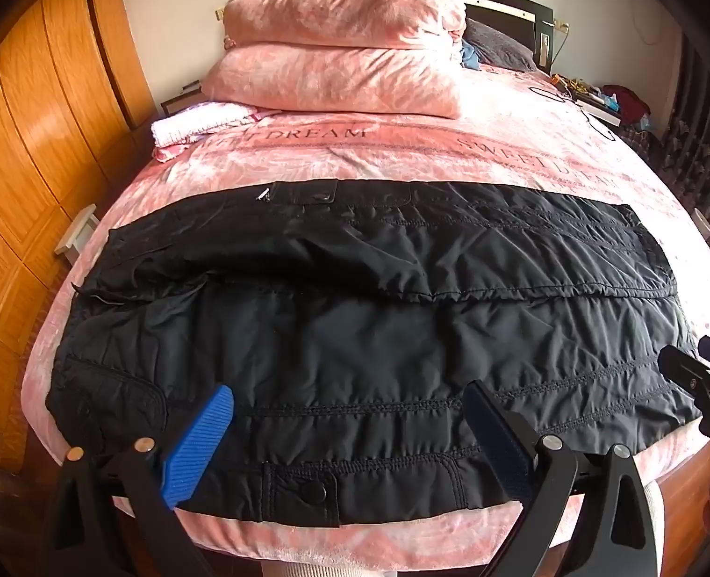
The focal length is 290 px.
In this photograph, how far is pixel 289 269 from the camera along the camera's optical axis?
25.9 cm

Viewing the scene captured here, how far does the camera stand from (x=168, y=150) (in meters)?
0.556

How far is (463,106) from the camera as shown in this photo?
51.9cm

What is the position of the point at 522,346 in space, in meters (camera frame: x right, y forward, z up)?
(0.155, 0.230, -0.052)

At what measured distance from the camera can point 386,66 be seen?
0.477 metres

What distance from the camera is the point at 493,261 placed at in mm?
266

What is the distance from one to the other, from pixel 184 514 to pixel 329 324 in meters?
0.226

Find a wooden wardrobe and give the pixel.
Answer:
(35,169)

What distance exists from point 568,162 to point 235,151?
2.303 ft

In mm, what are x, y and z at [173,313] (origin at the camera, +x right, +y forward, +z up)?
(-195, 264, -26)

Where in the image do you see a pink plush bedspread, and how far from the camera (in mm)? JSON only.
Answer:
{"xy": [394, 155], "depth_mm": 435}

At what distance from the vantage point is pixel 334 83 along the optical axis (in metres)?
0.508

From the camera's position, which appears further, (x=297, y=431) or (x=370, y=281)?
(x=370, y=281)

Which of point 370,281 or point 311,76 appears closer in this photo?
point 370,281

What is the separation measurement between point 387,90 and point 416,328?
0.526 m

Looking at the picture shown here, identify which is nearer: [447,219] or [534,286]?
[534,286]

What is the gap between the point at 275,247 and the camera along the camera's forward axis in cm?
24.9

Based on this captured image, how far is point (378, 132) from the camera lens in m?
0.494

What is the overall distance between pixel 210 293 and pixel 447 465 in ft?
0.905

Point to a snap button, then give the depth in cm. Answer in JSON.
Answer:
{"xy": [313, 493], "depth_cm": 16.9}
